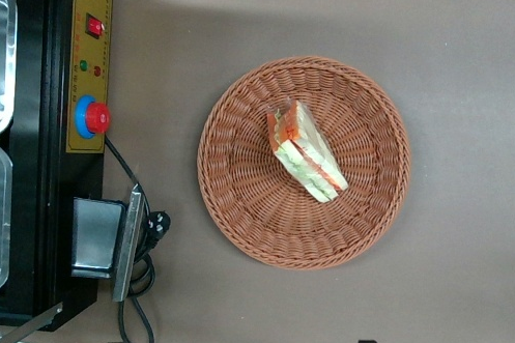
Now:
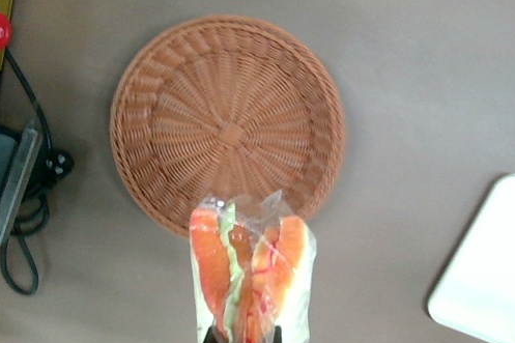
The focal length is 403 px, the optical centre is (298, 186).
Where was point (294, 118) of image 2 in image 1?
[356, 136]
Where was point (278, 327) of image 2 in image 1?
moved
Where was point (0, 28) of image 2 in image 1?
[103, 114]
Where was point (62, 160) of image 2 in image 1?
[161, 219]
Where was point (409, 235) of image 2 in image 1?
[494, 225]
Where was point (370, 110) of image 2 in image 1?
[424, 113]
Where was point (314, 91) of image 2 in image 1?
[369, 106]
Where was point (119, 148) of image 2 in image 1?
[209, 194]
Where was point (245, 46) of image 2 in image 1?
[299, 82]
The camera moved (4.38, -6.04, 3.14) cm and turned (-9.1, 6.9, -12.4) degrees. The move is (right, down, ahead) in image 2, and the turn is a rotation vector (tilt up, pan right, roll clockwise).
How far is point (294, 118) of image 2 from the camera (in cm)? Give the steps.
Match in image 1: (356, 136)
Lens distortion: small
With the camera's turn undone = (356, 136) rotated by (9.1, -6.9, 12.4) degrees = (325, 79)
Shift in y = 79 - 118 = -39 px
Pixels from centre = 79 - 186 = -107 px
Depth = (focal length × move down - pixels from centre × move ahead) / shift = (403 × (-6.04) - (-107) × 3.14) / (-39) = (-2434.12 - (-335.98)) / (-39) = -2098.14 / (-39) = 53.8 cm
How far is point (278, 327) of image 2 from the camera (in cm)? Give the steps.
Match in image 1: it moved, so can't triangulate
Depth by eye ≈ 14.9 cm
